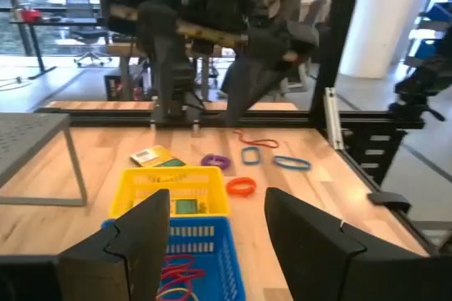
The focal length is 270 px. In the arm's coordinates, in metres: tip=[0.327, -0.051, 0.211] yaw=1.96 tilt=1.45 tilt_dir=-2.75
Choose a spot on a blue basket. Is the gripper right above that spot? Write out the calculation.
Blue basket: at (200, 237)
Going straight down, the gripper lands: below the image
Gap right in the image ~ -0.004 m
Gap up in the image ~ 0.168 m
Image right, in the arm's axes = (cos(yaw), sin(yaw)) = (cos(1.96), sin(1.96)) = (-0.379, 0.925)
Image up, in the arm's axes = (-sin(yaw), cos(yaw)) = (-0.925, -0.379)
Move = gap right * image right + gap up * image up = -0.004 * (-0.379, 0.925) + 0.168 * (-0.925, -0.379) = (-0.154, -0.067) m
Goal = tip + move = (0.327, -0.051) + (-0.154, -0.067) = (0.173, -0.118) m
Length of the move = sqrt((-0.154)**2 + (-0.067)**2) = 0.168 m
Lined up (within 0.02 m)? 0.168 >= 0.02, so no
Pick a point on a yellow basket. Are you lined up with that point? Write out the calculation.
Yellow basket: at (192, 183)
Going straight down, the gripper lands: below the image
Gap right in the image ~ -0.015 m
Gap up in the image ~ 0.281 m
Image right, in the arm's axes = (cos(yaw), sin(yaw)) = (cos(1.96), sin(1.96)) = (-0.379, 0.925)
Image up, in the arm's axes = (-sin(yaw), cos(yaw)) = (-0.925, -0.379)
Move = gap right * image right + gap up * image up = -0.015 * (-0.379, 0.925) + 0.281 * (-0.925, -0.379) = (-0.254, -0.120) m
Goal = tip + move = (0.327, -0.051) + (-0.254, -0.120) = (0.073, -0.171) m
Length of the move = sqrt((-0.254)**2 + (-0.120)**2) = 0.281 m
Lined up (within 0.02 m)? 0.281 >= 0.02, so no
